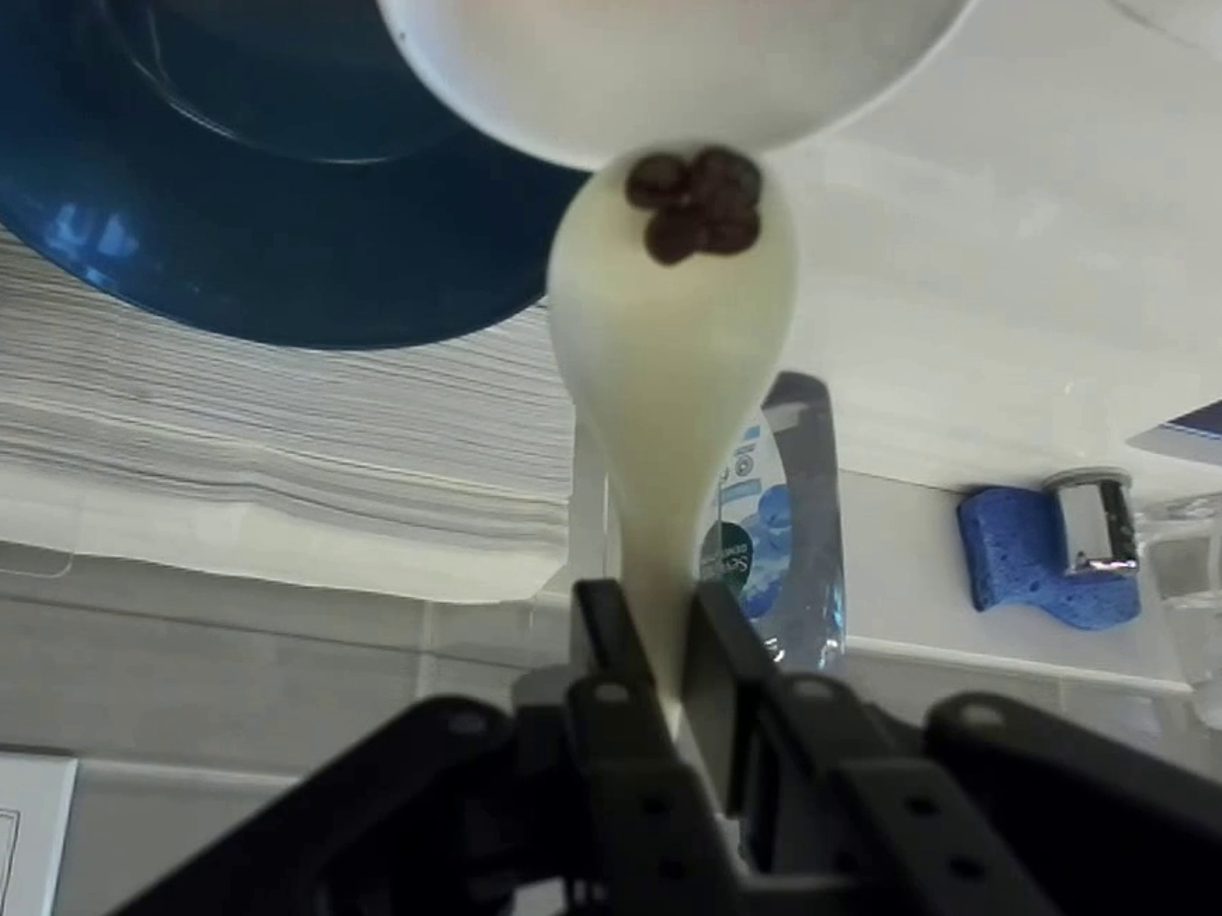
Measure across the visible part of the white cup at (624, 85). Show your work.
Actual size ≈ 7.7 cm
Endpoints: (426, 85), (901, 85)
Apparent size = 901 − 426 = 475 px
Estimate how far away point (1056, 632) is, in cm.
61.7
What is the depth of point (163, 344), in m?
0.38
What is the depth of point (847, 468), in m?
0.59
